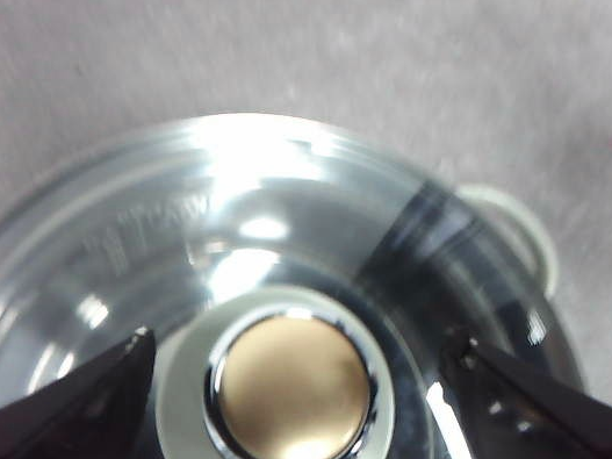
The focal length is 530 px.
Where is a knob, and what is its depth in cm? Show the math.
Location: (290, 406)
Opposite edges: (238, 337), (347, 447)
Size in pixels = √((347 - 238)² + (447 - 337)²) = 155 px
Physical size ≈ 3.9 cm
Distance = focal length · physical size / size in pixels = 530 · 3.9 / 155 = 13.3 cm
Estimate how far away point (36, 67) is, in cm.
37.6
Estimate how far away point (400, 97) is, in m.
0.42
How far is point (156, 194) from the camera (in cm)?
22.3
